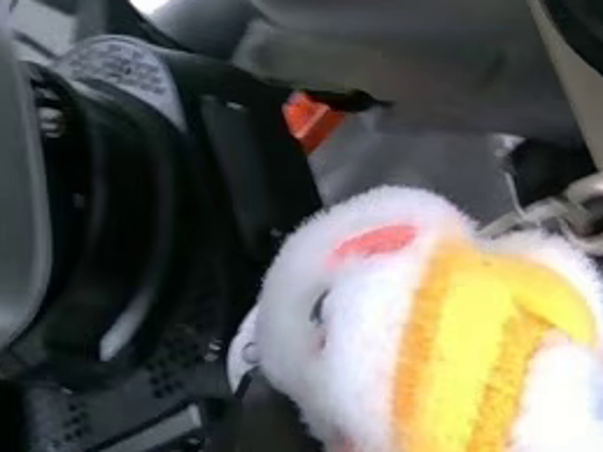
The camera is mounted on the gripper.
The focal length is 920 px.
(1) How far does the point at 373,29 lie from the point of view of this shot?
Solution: approx. 38.6 cm
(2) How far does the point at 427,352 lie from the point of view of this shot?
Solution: approx. 6.6 cm
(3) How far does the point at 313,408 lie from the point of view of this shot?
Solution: approx. 7.1 cm
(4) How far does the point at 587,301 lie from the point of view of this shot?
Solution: approx. 7.3 cm
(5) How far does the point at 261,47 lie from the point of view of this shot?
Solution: approx. 35.8 cm
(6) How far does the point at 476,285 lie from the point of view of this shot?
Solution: approx. 7.0 cm
